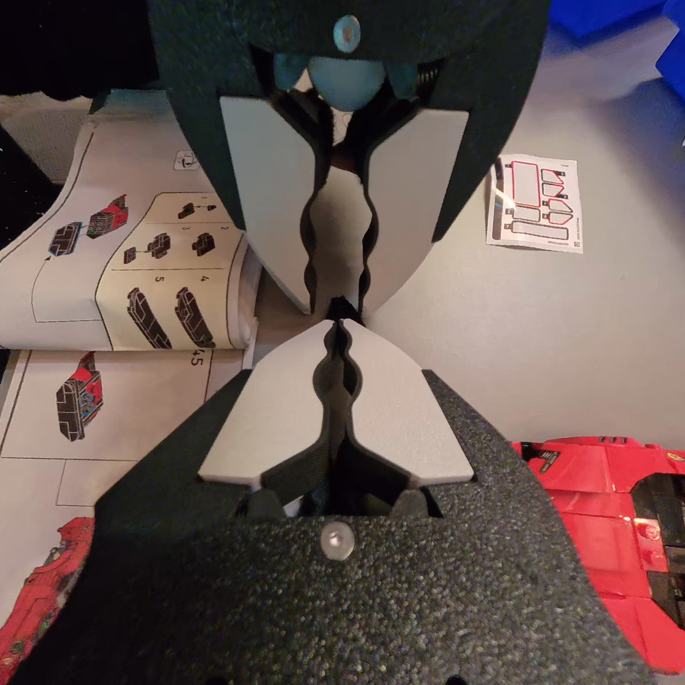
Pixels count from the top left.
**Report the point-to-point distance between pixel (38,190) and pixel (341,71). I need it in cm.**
25

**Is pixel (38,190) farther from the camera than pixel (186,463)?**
yes

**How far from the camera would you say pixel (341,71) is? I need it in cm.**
8

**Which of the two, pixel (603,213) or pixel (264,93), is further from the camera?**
pixel (603,213)

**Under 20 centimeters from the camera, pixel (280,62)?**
yes

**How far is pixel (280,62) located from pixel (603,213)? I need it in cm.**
19

